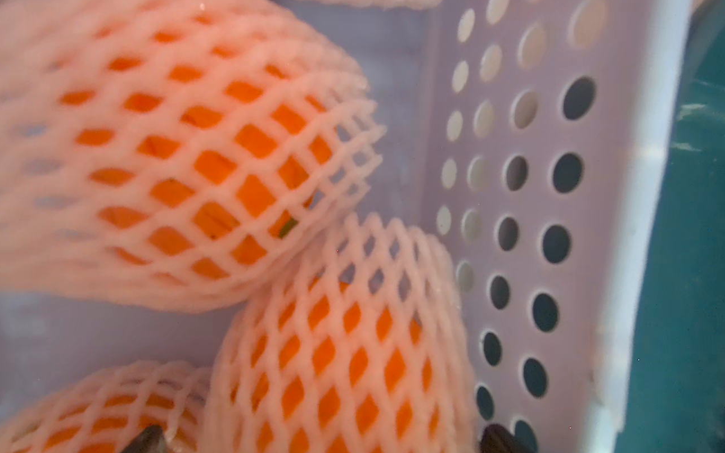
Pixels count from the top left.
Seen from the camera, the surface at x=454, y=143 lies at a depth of 126 millimetres.
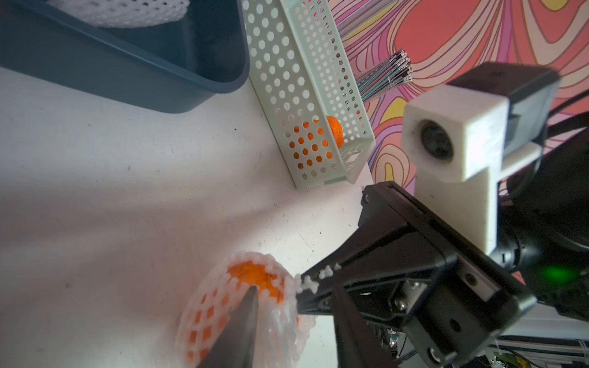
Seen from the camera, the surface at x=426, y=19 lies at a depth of 608 millimetres.
